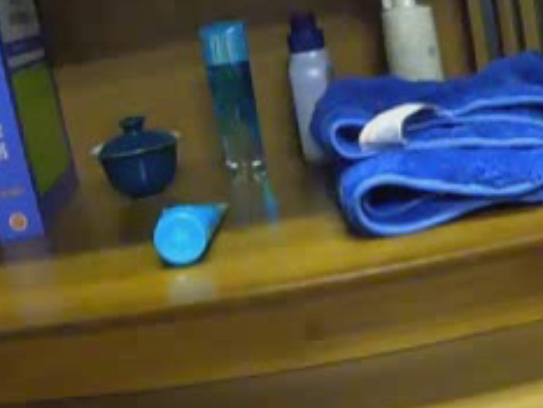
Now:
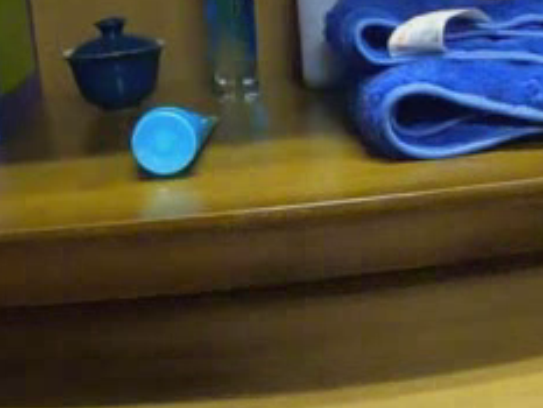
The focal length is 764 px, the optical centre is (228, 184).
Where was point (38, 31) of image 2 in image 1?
[69, 128]
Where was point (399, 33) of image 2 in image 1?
[367, 130]
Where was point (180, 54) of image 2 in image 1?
[196, 140]
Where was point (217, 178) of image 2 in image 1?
[227, 263]
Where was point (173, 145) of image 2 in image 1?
[187, 240]
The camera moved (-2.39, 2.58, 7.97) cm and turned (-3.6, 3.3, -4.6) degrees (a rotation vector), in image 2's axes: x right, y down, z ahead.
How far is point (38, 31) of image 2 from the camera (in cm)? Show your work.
In image 1: (69, 128)
Lens distortion: too large to triangulate
Estimated depth ≈ 62.3 cm
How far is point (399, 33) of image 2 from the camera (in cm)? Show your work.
In image 1: (367, 130)
Lens distortion: too large to triangulate
Estimated depth ≈ 35.7 cm
